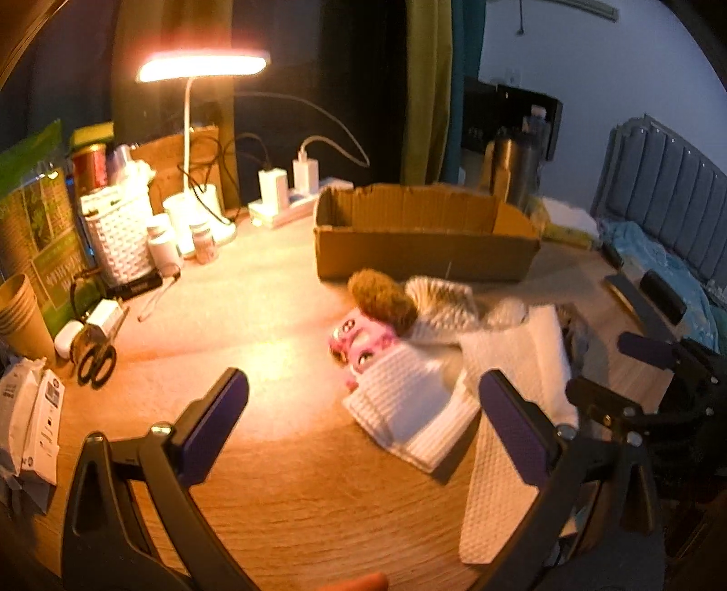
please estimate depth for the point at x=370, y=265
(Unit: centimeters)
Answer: ~29.3cm
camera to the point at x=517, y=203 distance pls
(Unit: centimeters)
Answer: ~42.4cm
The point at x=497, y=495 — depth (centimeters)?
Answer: ~13.1cm
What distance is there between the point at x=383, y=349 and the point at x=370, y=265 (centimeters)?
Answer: ~12.3cm
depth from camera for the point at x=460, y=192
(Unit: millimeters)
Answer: ~357mm
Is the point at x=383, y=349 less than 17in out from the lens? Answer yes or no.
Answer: yes
